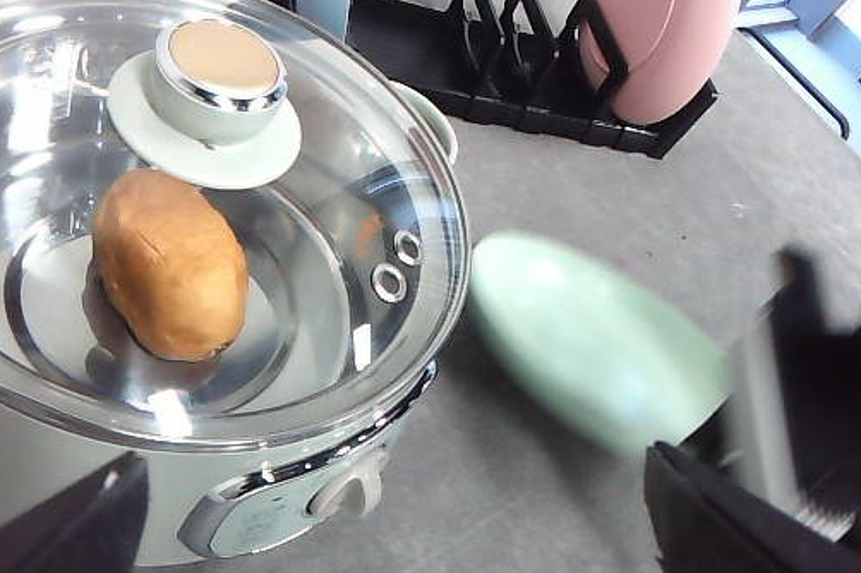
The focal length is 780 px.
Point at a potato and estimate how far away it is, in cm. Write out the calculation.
Location: (167, 251)
Endpoints: (113, 184), (227, 344)
Size in pixels = √((227 − 113)² + (344 − 184)²) = 196 px
Physical size ≈ 8.7 cm
Depth = focal length × physical size ÷ size in pixels = 780 × 8.7 ÷ 196 = 34.6 cm
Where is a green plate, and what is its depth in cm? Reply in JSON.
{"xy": [604, 354], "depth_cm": 50.1}
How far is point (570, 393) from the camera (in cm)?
47.7
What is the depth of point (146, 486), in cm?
12.6
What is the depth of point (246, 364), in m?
0.398
